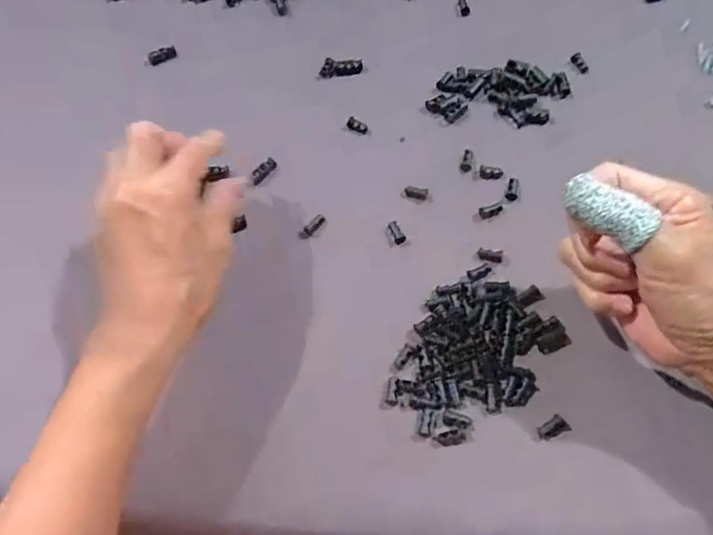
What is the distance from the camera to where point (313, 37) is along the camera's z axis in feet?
1.525

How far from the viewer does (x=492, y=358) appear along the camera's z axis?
33.1cm

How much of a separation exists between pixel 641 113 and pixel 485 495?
41.3 cm

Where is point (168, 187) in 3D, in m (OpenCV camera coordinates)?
(-0.103, -0.044, 0.294)

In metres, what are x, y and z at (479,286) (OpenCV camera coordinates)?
(0.081, 0.013, 0.352)

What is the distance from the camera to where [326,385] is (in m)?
0.355

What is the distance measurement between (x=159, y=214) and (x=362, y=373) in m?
0.166

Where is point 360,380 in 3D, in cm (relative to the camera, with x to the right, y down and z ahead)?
(0.3, 7.6, 35.9)

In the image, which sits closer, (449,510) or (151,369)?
(151,369)

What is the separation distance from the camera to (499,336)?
336mm

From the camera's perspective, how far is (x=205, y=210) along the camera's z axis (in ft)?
1.021

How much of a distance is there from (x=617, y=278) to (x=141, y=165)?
0.263 metres

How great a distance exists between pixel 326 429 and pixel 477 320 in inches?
4.75

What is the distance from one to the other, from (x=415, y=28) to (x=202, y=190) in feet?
0.861

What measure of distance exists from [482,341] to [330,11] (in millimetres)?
324

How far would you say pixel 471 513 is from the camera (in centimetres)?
33.2

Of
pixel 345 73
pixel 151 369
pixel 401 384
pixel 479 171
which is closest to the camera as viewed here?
pixel 151 369

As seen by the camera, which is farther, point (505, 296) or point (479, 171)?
point (479, 171)

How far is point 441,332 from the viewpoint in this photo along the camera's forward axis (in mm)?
340

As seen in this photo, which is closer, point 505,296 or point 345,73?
point 505,296

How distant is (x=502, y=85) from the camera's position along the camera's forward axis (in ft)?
1.388

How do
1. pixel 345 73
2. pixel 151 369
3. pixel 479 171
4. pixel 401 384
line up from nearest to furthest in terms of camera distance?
pixel 151 369 → pixel 401 384 → pixel 479 171 → pixel 345 73

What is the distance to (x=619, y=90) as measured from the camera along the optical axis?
544 millimetres
